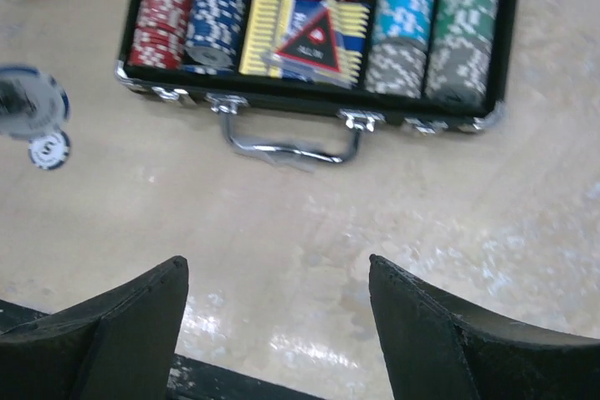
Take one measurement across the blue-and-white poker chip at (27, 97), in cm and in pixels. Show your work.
Physical size ≈ 3.7 cm
Opposite edges: (25, 140), (29, 66)
Size in pixels = √((29 - 25)² + (140 - 66)²) = 74 px
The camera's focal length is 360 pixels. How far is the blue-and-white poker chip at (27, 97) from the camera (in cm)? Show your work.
Depth = focal length × physical size / size in pixels = 360 × 3.7 / 74 = 18.0 cm
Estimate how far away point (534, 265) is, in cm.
27.3
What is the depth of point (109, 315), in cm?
8.3
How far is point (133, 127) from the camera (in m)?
0.324
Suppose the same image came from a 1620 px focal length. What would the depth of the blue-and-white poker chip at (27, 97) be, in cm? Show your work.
Depth = focal length × physical size / size in pixels = 1620 × 3.7 / 74 = 81.0 cm
